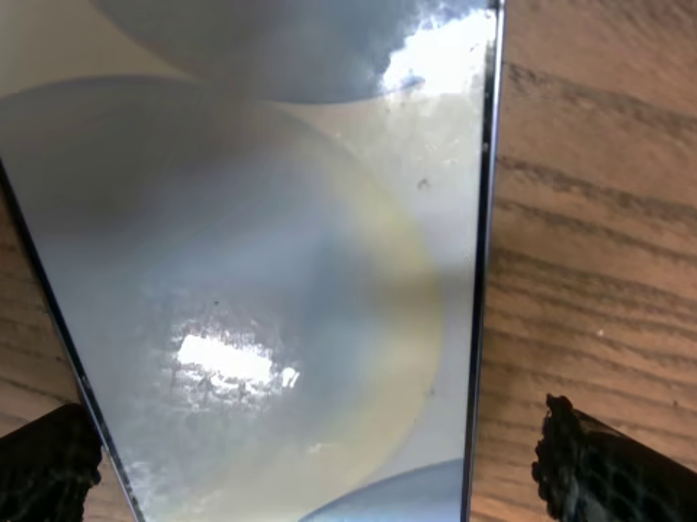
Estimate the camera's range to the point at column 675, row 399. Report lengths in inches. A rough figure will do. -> 5 in
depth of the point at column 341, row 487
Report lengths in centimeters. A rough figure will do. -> 12 cm
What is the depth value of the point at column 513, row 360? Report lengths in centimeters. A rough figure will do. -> 11 cm
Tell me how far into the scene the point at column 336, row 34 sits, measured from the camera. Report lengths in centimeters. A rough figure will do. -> 7 cm
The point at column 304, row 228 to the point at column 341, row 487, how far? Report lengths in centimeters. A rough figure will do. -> 7 cm
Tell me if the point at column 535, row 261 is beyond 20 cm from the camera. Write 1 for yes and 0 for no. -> 0
